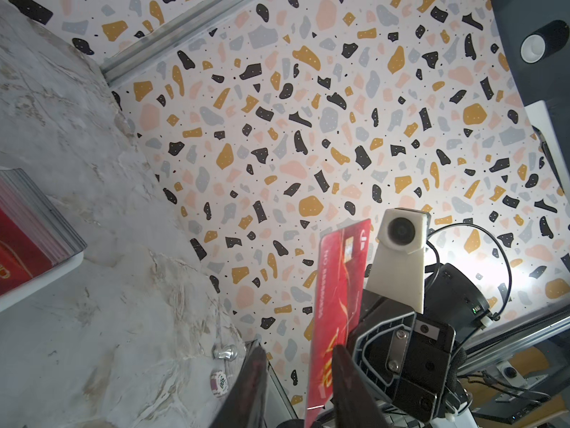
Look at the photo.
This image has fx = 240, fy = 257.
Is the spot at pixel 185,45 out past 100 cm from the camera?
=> No.
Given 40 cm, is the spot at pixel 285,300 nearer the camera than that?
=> No.
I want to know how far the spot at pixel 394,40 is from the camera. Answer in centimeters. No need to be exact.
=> Roughly 59 cm.
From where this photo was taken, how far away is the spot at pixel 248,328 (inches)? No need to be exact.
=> Roughly 26 in.
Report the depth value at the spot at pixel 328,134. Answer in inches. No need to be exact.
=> Roughly 24 in.
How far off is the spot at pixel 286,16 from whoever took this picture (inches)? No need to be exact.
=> Roughly 23 in.
